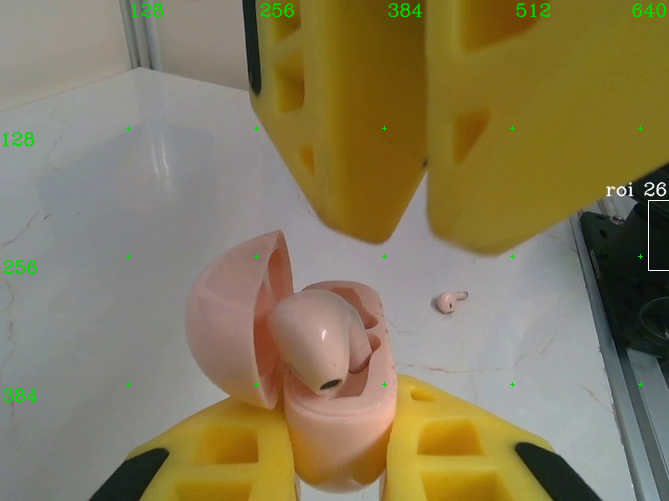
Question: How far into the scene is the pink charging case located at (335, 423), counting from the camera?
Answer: 0.064 m

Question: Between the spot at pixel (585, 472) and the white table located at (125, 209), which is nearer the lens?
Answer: the spot at pixel (585, 472)

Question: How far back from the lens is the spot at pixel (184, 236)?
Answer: 0.366 m

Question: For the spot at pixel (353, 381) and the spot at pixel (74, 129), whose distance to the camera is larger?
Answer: the spot at pixel (74, 129)

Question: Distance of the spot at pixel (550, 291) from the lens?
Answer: 0.361 m

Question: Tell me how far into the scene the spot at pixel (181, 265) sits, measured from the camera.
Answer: 0.335 m

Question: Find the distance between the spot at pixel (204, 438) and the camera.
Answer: 0.067 m

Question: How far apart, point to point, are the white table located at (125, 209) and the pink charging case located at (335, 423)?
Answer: 0.385 m

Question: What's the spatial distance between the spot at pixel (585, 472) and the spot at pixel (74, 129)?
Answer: 0.608 m

